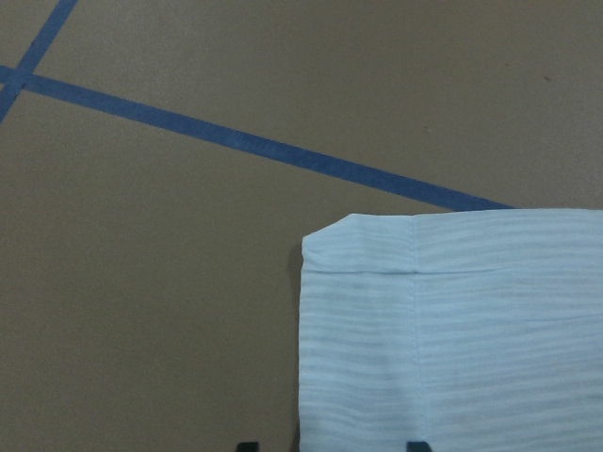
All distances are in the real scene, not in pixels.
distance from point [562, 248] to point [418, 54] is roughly 4.7 inches
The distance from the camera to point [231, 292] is 7.4 inches.
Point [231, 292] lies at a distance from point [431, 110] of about 5.1 inches.
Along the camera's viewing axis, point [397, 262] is 7.4 inches out.
